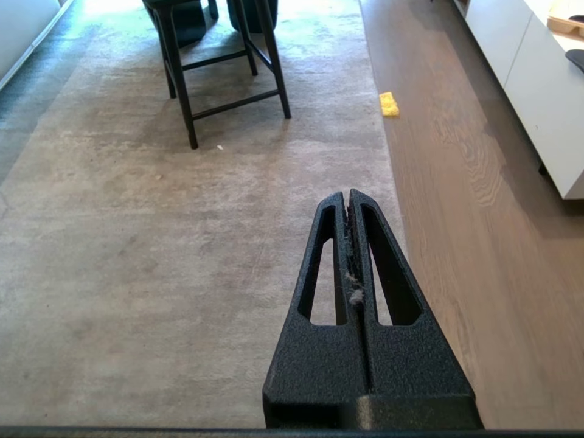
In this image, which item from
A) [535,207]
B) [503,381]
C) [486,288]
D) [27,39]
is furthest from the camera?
[27,39]

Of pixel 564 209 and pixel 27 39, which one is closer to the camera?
pixel 564 209

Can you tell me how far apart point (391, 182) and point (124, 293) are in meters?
0.925

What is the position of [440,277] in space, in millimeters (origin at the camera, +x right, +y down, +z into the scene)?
(433, 171, 1133)

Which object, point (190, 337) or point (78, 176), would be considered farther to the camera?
point (78, 176)

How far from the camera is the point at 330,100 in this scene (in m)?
1.693

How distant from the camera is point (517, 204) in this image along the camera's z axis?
1283 millimetres

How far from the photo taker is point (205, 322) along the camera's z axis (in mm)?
1099

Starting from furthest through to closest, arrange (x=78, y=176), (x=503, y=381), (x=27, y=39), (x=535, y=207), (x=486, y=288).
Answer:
(x=27, y=39)
(x=78, y=176)
(x=535, y=207)
(x=486, y=288)
(x=503, y=381)

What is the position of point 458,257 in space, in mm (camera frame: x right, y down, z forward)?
(506, 117, 1172)

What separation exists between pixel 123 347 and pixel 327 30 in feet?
5.845

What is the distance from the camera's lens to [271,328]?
3.512ft

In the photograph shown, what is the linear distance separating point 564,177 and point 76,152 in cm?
170.9

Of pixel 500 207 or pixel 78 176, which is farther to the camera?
pixel 78 176

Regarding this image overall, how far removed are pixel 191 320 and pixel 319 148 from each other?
778 millimetres

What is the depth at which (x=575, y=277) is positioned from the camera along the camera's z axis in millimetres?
1097

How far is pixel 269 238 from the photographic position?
4.127 feet

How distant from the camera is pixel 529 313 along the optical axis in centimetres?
104.1

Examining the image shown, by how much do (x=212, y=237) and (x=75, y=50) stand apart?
1496 mm

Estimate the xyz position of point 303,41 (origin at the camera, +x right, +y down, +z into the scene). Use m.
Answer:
(0.059, -0.905, 2.021)

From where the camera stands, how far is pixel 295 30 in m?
2.088

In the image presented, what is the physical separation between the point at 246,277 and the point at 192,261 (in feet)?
0.589

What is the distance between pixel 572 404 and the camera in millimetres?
894
